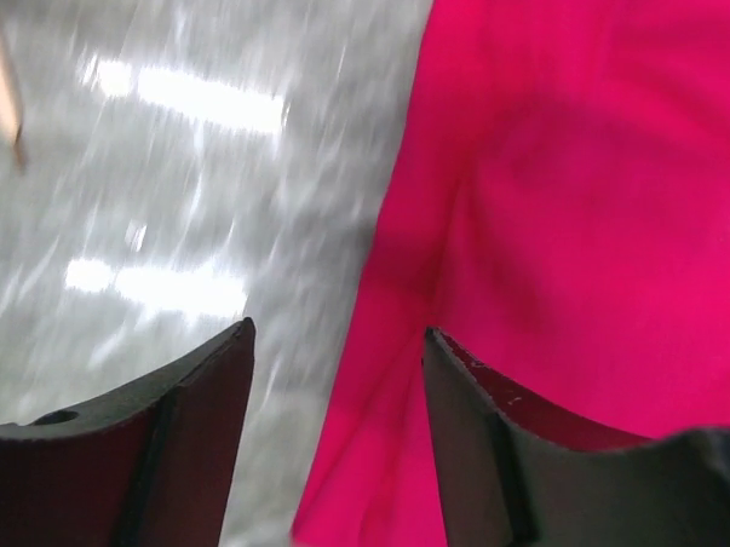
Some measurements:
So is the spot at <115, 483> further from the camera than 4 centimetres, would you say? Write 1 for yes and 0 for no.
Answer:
1
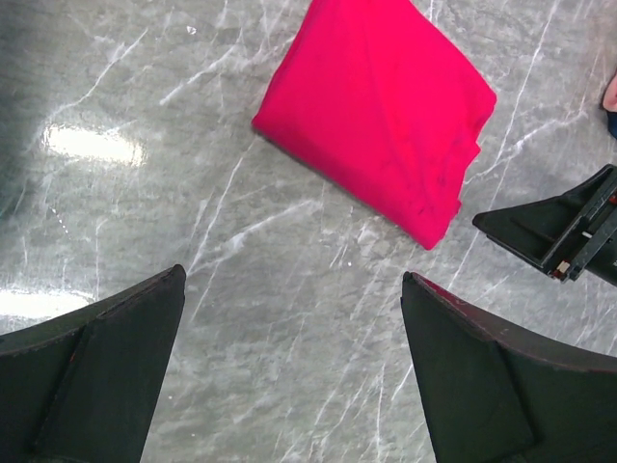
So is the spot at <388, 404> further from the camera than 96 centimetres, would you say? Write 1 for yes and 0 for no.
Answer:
0
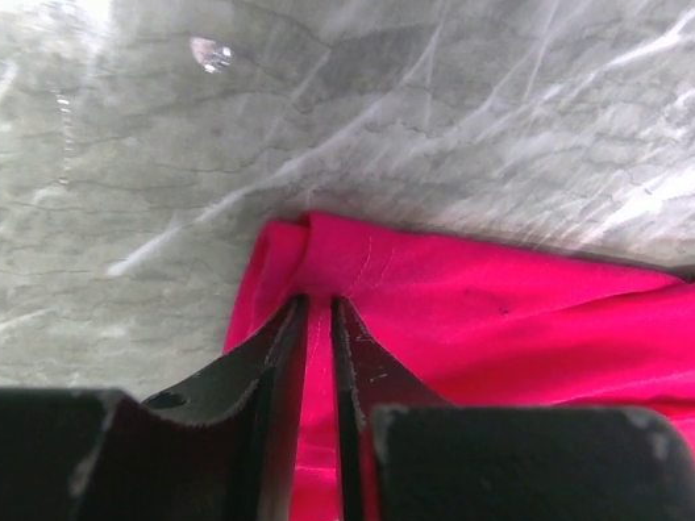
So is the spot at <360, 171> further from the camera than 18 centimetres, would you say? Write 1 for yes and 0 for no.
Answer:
0
